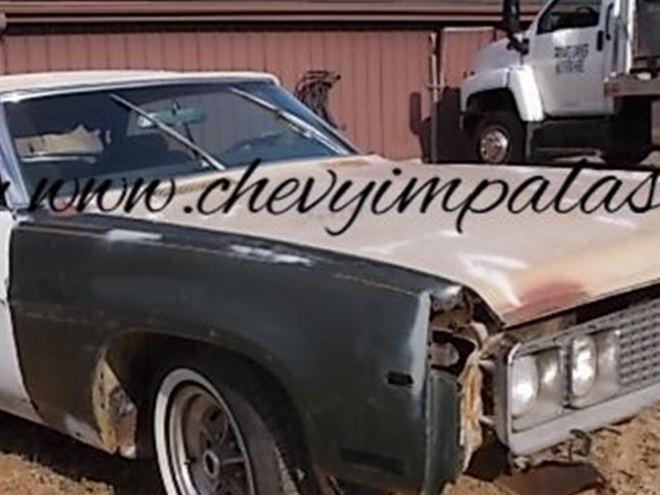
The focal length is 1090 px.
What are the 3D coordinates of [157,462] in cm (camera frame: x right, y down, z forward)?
(-60, 74, 374)

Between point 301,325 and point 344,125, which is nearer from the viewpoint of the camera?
point 301,325

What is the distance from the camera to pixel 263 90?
16.1ft

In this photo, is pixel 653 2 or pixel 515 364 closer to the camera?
pixel 515 364

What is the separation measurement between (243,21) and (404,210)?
914 cm

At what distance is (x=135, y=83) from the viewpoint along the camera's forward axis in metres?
4.49

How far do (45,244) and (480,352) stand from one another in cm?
160

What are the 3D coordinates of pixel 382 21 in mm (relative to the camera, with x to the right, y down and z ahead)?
(653, -2844, 13862)

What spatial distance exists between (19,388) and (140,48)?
8191mm

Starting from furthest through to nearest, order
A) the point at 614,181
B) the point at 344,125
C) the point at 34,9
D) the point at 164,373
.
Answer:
the point at 344,125 > the point at 34,9 > the point at 614,181 > the point at 164,373

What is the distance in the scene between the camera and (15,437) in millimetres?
4775

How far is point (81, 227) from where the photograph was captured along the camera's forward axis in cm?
357

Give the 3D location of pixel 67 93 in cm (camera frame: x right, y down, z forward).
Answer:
(-104, -61, 428)

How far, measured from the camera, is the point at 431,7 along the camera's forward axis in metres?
14.3

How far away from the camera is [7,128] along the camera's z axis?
4091 mm

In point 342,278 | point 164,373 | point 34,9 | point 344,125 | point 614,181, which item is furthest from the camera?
point 344,125

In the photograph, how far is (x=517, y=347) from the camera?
2.84 metres

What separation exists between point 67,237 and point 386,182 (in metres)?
1.28

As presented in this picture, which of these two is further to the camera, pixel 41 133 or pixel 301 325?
pixel 41 133

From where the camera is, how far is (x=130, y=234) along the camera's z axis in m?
3.42

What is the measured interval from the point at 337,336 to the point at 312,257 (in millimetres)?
285

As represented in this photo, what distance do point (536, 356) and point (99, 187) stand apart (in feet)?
5.87

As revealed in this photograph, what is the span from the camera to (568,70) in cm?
1280
